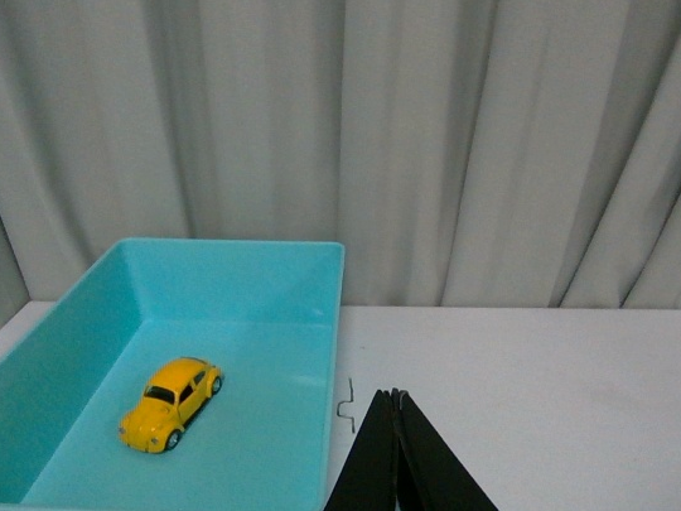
**Question:** If the rectangular turquoise plastic bin at (233,495) gets towed away from the middle of the image, which side goes last, left or right?
**Answer:** right

**Question:** Splitting the image down the middle and listing items per half, on which half's list, right or left, does the toy appear?
**Answer:** left

**Question:** If the toy were shoved to the left across the picture, would it head toward the edge or the middle?
**Answer:** the edge

